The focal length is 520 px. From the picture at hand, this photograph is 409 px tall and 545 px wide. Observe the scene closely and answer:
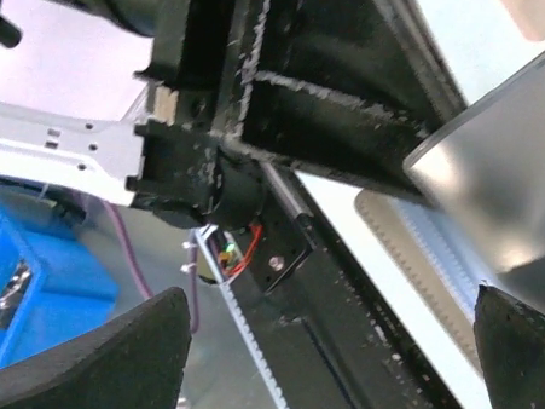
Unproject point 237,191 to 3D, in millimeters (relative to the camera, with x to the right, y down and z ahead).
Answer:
(-33, -12, 523)

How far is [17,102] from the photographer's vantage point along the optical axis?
2.436ft

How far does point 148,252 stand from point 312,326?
0.290m

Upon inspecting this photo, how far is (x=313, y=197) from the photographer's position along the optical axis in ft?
1.733

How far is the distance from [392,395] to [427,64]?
1.089ft

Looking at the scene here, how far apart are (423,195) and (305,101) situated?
4.5 centimetres

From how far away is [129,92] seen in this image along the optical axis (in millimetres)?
803

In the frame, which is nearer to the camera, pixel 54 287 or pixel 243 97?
pixel 243 97

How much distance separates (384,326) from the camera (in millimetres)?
430

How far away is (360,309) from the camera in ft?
1.469

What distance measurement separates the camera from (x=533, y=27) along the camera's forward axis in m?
0.371

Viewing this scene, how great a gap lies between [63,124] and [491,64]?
352 mm

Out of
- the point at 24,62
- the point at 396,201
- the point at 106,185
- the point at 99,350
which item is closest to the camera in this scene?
the point at 99,350

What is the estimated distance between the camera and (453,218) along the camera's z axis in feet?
0.482

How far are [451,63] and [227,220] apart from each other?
0.845 feet

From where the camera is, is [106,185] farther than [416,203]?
Yes

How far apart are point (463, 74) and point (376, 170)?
0.334 metres

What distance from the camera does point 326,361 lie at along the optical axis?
0.457m

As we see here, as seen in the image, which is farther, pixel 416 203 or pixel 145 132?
pixel 145 132

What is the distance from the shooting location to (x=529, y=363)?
0.101m

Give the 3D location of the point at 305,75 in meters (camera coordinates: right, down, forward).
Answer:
(0.010, -0.038, 0.157)

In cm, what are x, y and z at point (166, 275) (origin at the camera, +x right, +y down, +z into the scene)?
(-12.7, 8.7, 64.6)

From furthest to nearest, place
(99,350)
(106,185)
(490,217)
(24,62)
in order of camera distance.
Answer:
1. (24,62)
2. (106,185)
3. (490,217)
4. (99,350)
